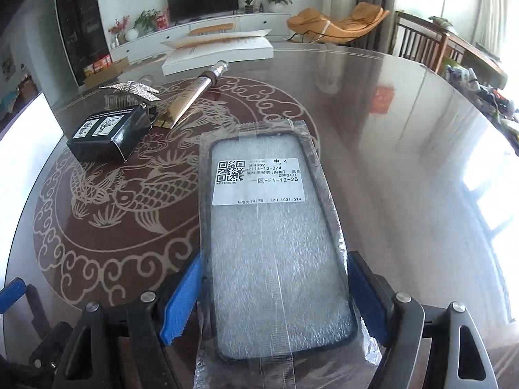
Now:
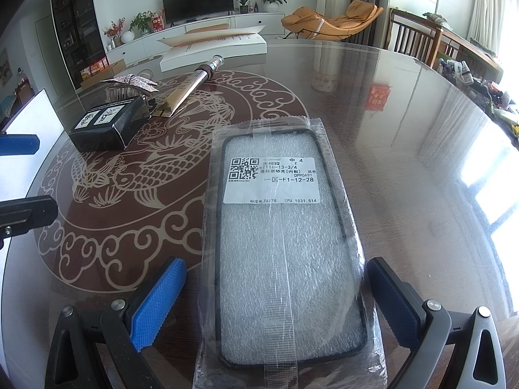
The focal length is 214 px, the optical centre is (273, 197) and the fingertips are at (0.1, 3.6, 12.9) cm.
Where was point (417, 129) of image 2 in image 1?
[421, 132]
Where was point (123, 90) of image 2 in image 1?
[122, 98]
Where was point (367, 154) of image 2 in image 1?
[370, 157]
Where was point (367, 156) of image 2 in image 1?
[370, 159]
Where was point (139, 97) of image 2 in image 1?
[139, 107]
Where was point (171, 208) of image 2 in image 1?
[174, 234]
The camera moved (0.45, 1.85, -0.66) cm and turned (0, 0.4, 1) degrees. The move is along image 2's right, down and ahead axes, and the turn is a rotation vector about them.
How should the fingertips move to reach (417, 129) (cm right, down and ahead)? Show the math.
Same point in image 1: (421, 132)
Lens distortion: too large to triangulate
Depth ≈ 20.3 cm
Right of the camera ≈ 17.1 cm
Down from the camera ≈ -8.1 cm
From the fingertips = (right, down, depth) − fingertips = (17.1, -8.1, 20.3) − (0.1, 3.6, 12.9) = (17.0, -11.7, 7.4) cm
Is that point where the fingertips would close? no
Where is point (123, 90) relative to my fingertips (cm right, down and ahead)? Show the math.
Same point in image 1: (122, 98)
Lens distortion: too large to triangulate
Depth ≈ 19.1 cm
Right of the camera ≈ -18.8 cm
Down from the camera ≈ -13.3 cm
From the fingertips = (right, down, depth) − fingertips = (-18.8, -13.3, 19.1) − (0.1, 3.6, 12.9) = (-18.9, -16.9, 6.2) cm
Is that point where the fingertips would close? no
